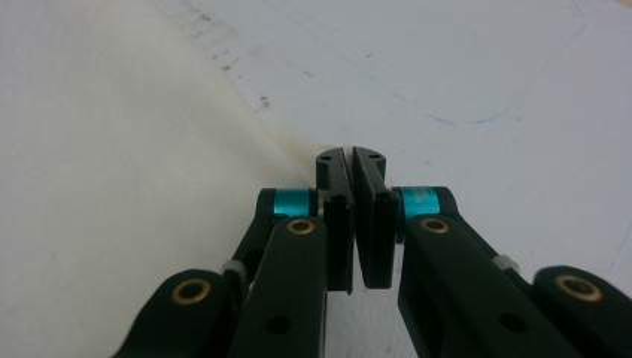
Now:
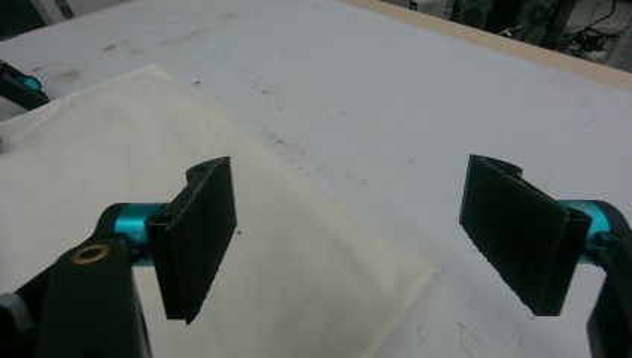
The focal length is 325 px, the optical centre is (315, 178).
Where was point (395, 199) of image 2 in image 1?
[343, 96]
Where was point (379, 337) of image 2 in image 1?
hidden
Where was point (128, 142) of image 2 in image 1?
out of view
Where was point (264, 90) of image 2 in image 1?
out of view
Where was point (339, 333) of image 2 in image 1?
hidden
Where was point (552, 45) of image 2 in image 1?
out of view
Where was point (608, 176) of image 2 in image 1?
[590, 92]
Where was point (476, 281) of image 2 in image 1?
hidden
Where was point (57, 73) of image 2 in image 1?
out of view
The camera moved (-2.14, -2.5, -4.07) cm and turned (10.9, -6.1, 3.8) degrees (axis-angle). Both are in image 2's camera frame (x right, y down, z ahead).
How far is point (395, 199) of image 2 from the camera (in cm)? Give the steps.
Match in image 1: (343, 96)
Lens distortion: small
Corrected for the turn = (343, 96) rotated by (-10.9, 6.1, -3.8) degrees = (374, 156)
Parallax in y = 156 - 199 = -43 px
Pixels from centre = 156 - 178 = -22 px
Depth = (focal length · move down - pixels from centre · move ahead) / parallax = (325 · (-2.5) - (-22) · (-4.07)) / (-43) = (-812.5 - 89.54) / (-43) = -902.04 / (-43) = 21.0 cm
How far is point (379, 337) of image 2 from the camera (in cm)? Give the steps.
Match in image 1: hidden, so can't triangulate
Depth ≈ 15.5 cm
